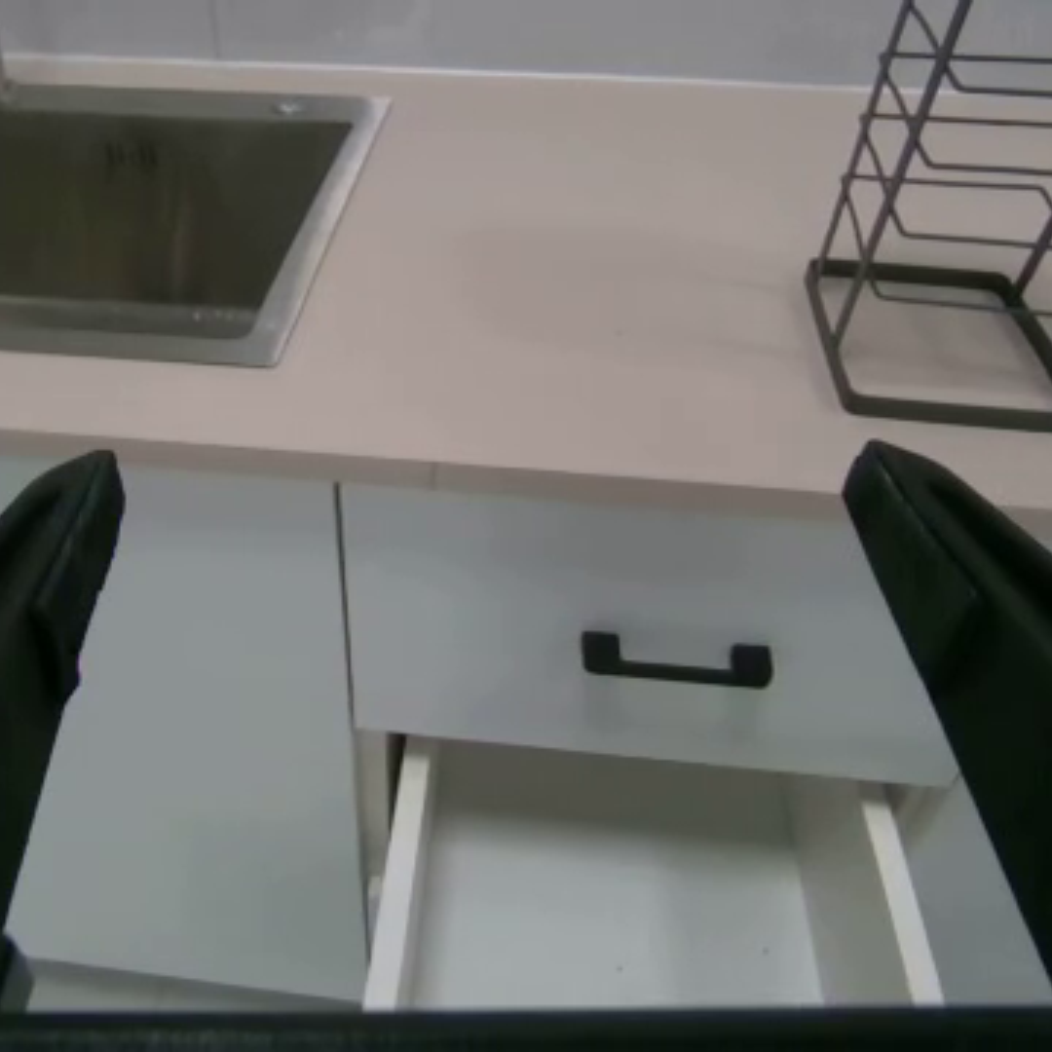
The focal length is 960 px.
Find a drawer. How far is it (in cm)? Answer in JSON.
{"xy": [606, 881], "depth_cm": 72.0}
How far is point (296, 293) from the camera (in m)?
0.554
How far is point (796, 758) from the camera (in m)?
0.587
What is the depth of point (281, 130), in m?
0.789
